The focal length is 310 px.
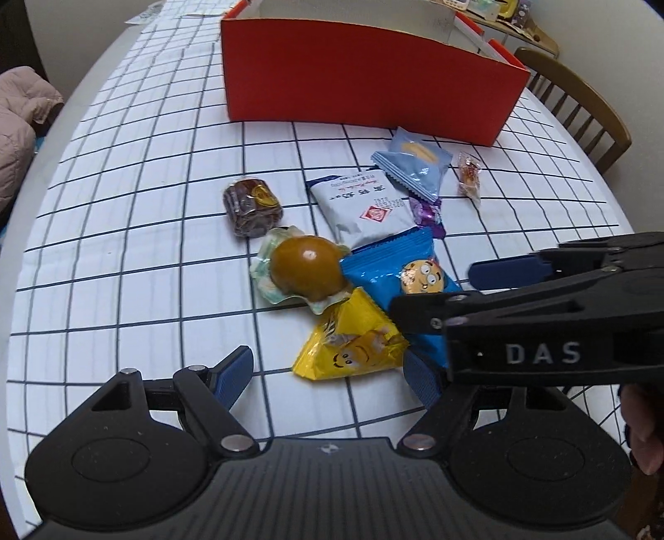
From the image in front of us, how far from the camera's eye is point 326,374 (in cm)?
16.3

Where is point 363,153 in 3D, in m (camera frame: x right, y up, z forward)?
(0.031, 0.110, 0.262)

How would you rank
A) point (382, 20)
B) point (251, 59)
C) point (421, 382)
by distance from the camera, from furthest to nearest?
point (382, 20), point (251, 59), point (421, 382)

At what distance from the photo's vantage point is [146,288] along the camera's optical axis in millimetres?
183

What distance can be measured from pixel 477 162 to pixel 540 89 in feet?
2.71

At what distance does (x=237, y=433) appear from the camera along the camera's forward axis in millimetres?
63

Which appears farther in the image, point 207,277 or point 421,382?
point 207,277

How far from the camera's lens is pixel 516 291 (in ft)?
0.29

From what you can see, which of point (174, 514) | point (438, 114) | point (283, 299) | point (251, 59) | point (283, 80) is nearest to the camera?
point (174, 514)

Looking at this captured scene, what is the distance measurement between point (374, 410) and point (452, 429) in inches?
4.36

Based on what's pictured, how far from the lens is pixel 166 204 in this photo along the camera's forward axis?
0.21 meters

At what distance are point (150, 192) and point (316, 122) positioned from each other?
0.17 metres

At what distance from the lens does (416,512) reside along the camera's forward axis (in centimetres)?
4.0

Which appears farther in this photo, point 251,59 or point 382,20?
point 382,20

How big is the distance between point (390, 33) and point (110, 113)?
1.060 feet

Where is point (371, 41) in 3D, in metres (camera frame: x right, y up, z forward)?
(0.033, 0.185, 0.191)

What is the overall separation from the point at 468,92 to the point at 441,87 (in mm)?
28

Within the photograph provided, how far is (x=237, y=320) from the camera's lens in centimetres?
18.2

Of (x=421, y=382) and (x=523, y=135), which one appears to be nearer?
(x=421, y=382)

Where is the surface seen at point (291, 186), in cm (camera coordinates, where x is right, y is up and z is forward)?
(-2.9, 7.1, 23.4)

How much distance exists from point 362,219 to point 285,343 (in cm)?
9.4

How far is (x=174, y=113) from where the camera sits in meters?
0.27

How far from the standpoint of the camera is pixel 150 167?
23.0 centimetres
